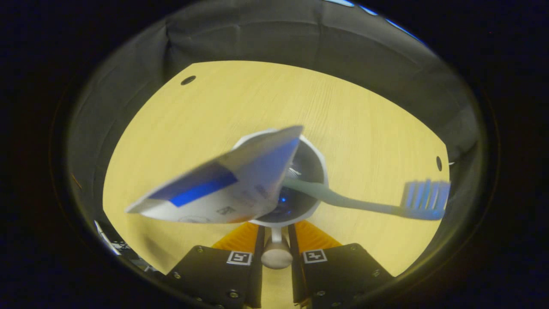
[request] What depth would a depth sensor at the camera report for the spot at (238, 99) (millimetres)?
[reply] Estimated at 224 millimeters.
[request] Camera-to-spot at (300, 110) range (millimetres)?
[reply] Depth: 213 millimeters.
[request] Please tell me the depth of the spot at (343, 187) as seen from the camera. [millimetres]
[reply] Around 169 millimeters.
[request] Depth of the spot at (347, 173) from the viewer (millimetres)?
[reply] Maybe 176 millimeters.
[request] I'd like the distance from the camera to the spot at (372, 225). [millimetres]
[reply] The depth is 147 millimeters.
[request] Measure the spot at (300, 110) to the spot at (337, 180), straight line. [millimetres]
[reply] Roughly 136 millimeters.
